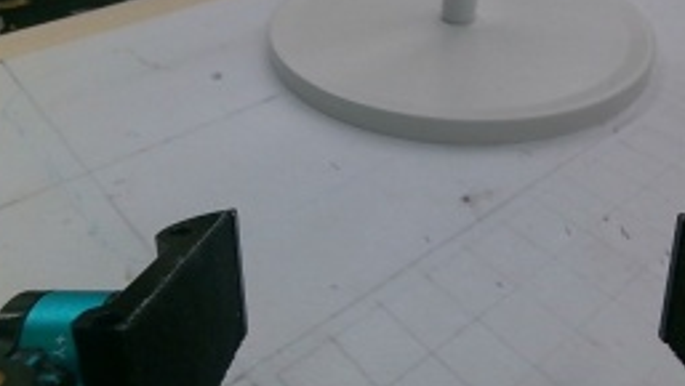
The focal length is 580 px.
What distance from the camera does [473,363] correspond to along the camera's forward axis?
16.7cm

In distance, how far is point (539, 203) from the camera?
22.1cm

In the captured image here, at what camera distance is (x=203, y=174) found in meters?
0.247

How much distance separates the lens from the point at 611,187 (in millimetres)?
227

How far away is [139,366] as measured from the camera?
70mm

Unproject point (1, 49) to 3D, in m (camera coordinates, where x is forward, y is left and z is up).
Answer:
(0.351, 0.193, 0.081)

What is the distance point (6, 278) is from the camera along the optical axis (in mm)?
207

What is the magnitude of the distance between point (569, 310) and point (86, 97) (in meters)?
0.249

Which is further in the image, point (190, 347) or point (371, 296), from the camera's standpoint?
point (371, 296)

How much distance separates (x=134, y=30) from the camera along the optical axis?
0.362m

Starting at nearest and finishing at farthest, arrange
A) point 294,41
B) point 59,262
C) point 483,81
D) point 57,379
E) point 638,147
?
point 57,379, point 59,262, point 638,147, point 483,81, point 294,41

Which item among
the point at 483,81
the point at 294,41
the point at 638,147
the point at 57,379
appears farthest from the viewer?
the point at 294,41

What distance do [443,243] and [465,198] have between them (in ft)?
0.092

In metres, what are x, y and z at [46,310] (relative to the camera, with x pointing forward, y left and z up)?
(0.081, 0.040, -0.016)

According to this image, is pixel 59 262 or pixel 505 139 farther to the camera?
pixel 505 139

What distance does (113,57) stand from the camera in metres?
0.336

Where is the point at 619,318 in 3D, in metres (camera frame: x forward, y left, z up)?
(0.176, -0.089, -0.040)

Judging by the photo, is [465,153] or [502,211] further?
[465,153]

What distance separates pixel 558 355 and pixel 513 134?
11.3cm

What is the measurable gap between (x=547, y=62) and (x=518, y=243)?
0.412 ft

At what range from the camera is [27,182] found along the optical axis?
250 mm

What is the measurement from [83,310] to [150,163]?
0.607 feet

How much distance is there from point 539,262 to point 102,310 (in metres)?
0.160
